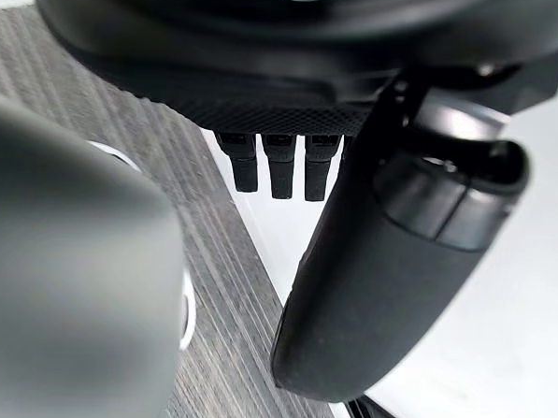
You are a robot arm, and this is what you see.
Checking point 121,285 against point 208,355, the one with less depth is point 121,285.
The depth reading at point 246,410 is 60.5 cm.
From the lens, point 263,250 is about 59.3 cm away.
